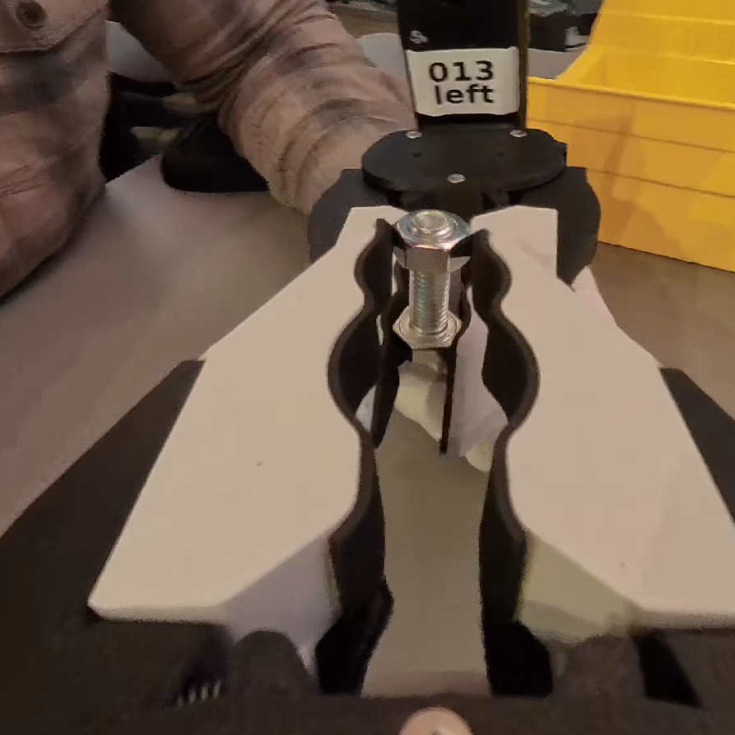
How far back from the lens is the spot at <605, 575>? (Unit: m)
0.067 meters

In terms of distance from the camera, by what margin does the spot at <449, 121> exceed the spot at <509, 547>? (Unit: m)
0.176 meters

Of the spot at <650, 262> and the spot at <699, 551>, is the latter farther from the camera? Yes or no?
no

